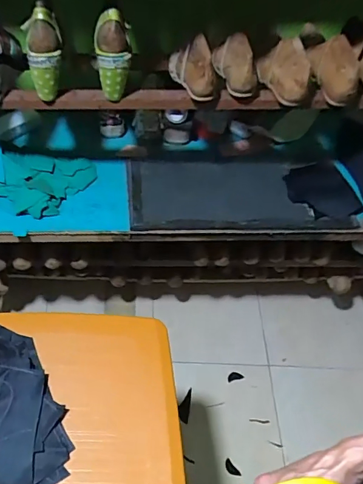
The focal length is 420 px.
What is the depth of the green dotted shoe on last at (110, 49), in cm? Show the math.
Edge pixels: (110, 7), (118, 101)
True size: about 17.4 cm
Size in pixels = sqrt((118 - 110)^2 + (101 - 7)^2) = 94 px
Distance = focal length * true size / size in pixels = 420 * 17.4 / 94 = 77.7 cm
